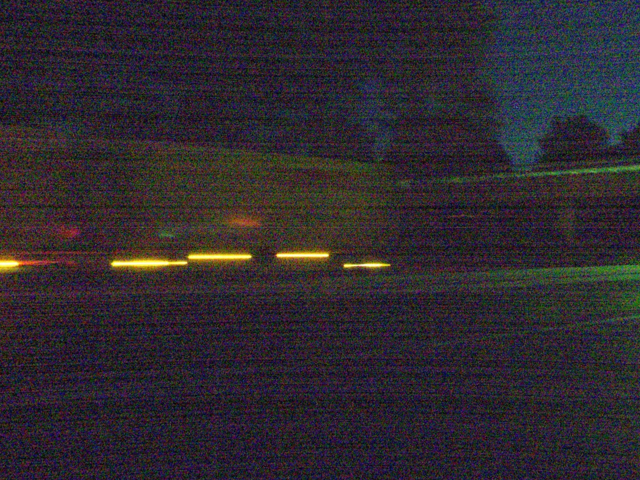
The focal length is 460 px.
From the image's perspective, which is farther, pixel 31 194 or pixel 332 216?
pixel 332 216

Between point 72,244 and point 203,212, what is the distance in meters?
3.20

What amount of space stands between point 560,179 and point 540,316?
29.2m

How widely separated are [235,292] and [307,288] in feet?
3.19

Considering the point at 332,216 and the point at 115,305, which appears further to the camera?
the point at 332,216

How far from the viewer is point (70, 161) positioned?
39.2 feet

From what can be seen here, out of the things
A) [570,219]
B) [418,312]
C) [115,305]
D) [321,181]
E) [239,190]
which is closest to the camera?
[115,305]

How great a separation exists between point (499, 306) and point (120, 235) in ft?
31.6

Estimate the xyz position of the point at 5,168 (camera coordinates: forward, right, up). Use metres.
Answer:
(11.41, -7.27, 1.61)

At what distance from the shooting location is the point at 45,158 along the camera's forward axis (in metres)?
11.7

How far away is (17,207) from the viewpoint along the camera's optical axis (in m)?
11.5

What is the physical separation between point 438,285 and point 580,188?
32.1 m

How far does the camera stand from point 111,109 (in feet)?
60.3

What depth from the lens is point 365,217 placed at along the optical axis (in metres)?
15.5

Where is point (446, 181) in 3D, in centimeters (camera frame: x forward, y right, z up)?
(3179, 903, 404)

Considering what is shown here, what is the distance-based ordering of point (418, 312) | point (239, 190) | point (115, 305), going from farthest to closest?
point (239, 190)
point (418, 312)
point (115, 305)

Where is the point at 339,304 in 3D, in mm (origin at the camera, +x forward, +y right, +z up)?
(6767, 300, -913)

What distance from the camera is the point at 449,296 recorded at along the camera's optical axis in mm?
7744

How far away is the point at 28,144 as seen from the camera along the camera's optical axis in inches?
455

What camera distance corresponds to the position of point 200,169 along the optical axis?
13187 mm

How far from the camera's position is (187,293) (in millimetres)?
5595

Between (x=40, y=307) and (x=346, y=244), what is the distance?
35.5 ft

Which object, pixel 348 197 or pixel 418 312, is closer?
pixel 418 312
